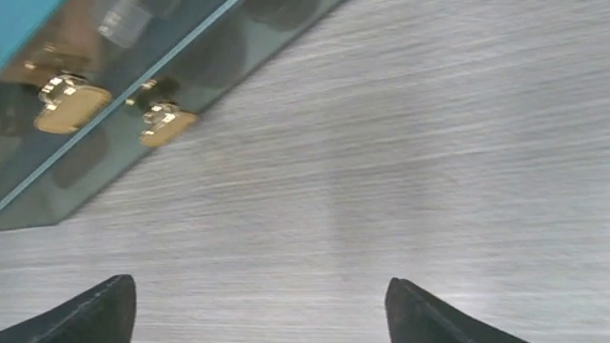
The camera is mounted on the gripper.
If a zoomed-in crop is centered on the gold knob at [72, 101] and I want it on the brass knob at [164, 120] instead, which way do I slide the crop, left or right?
right

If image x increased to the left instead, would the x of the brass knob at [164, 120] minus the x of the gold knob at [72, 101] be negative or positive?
negative

